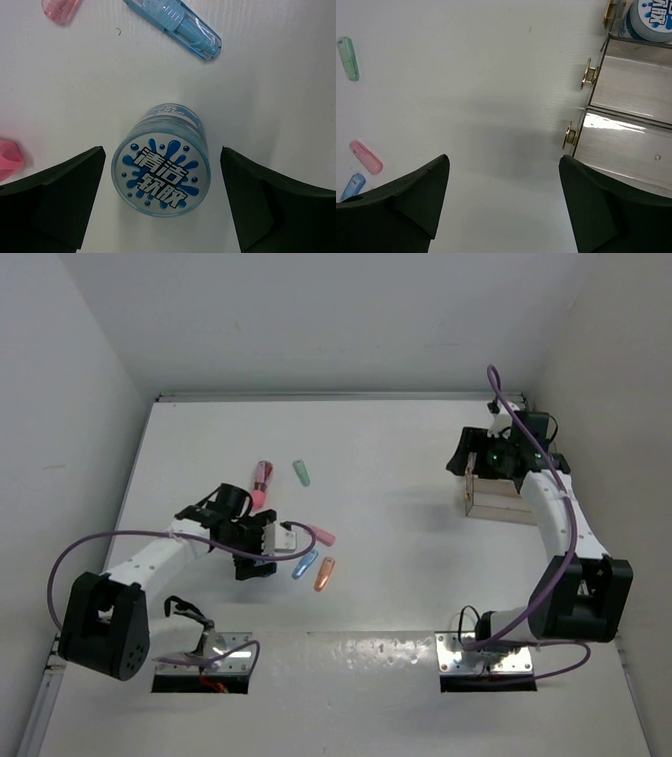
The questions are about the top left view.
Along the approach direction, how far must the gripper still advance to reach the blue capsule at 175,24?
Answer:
Something like 7.5 cm.
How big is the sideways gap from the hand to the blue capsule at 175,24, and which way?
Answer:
Approximately 1.2 cm to the right.
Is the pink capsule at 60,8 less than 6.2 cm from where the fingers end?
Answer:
no
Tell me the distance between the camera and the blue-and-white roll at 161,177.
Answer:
Approximately 13.0 cm.
